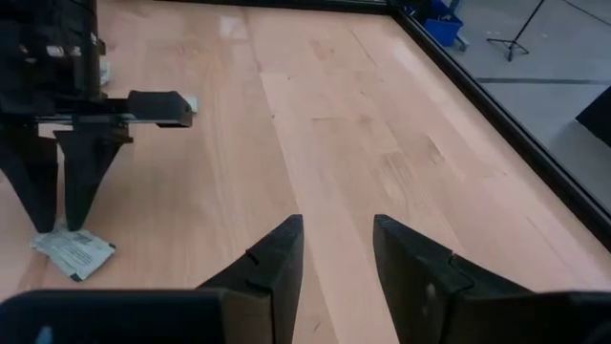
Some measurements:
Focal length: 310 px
Question: For a straight-on approach to the sachet near (73,250), what lateral and vertical repositioning does the gripper need first (mm)? A rough figure will do. Format: JSON Use signs: + is left and down.
Answer: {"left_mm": 179, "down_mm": 74}

Question: How far must I push the gripper forward so the fingertips line up with the sachet near (73,250) (mm)? A rough figure will do. Format: JSON
Answer: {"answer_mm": 90}

